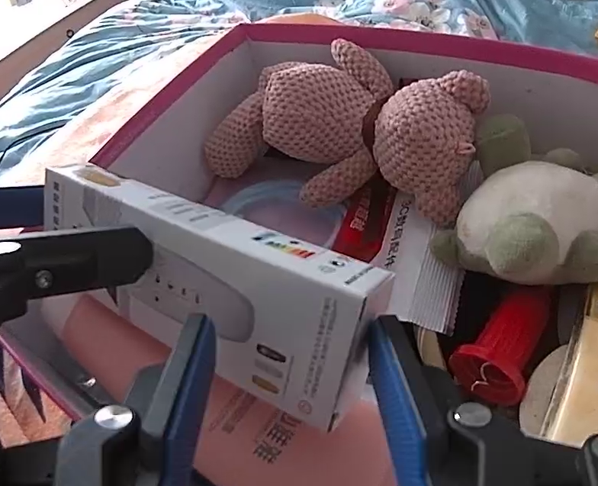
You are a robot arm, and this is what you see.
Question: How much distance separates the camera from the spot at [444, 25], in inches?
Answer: 25.6 in.

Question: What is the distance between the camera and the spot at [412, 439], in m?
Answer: 0.077 m.

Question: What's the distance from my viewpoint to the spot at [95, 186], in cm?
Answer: 15.7 cm.

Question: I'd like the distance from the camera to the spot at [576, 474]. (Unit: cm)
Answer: 6.4 cm.

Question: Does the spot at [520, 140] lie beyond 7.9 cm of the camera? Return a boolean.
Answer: True

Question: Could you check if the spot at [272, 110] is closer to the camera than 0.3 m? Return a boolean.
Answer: True

